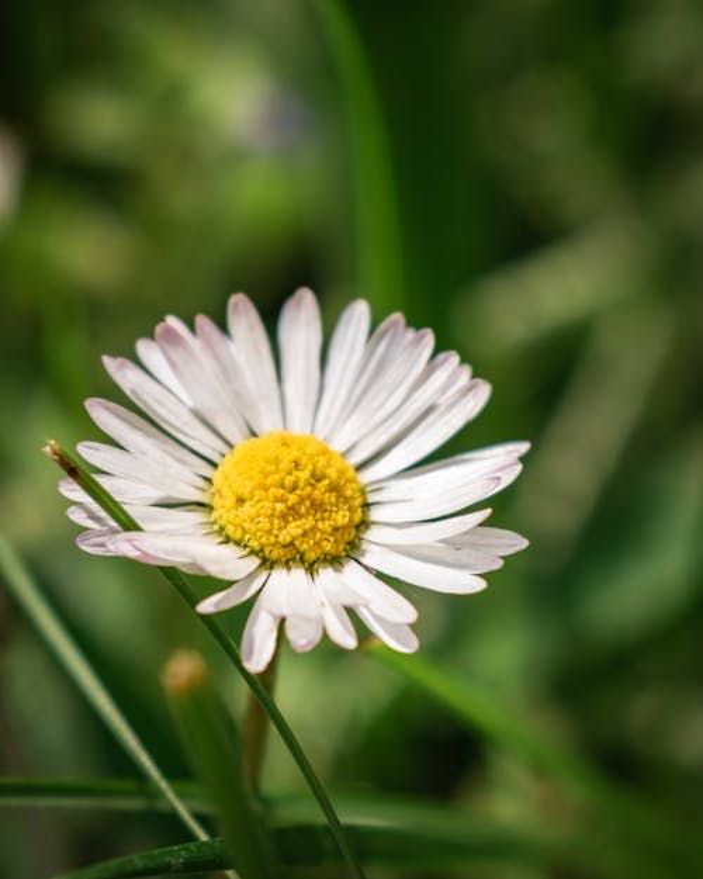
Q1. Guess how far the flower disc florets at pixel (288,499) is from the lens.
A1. 86 millimeters

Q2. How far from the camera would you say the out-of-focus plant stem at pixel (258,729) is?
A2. 85 millimeters

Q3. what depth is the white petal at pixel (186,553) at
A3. 78 millimeters

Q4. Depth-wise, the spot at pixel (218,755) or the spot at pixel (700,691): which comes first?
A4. the spot at pixel (218,755)

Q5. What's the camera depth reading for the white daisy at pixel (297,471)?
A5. 88 millimeters

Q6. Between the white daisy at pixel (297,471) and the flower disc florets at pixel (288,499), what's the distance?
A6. 2 millimeters

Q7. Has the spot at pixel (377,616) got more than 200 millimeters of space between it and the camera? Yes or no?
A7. no

